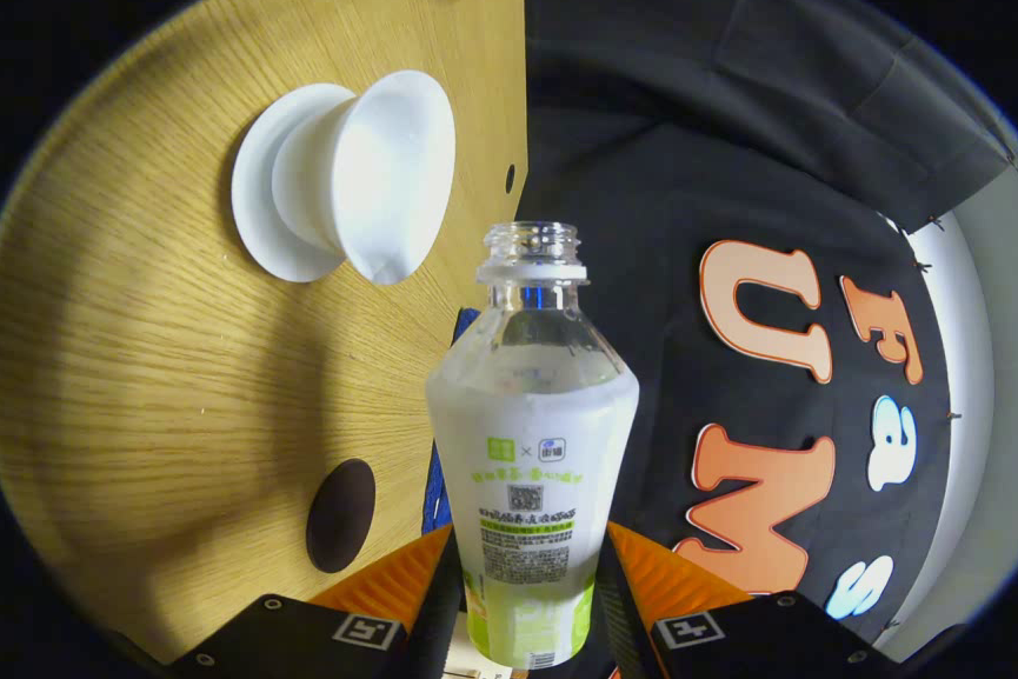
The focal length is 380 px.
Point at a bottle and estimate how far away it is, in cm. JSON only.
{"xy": [533, 444], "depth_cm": 8.5}
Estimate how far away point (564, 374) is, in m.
0.09
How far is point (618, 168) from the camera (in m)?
0.71
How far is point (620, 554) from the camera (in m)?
0.11
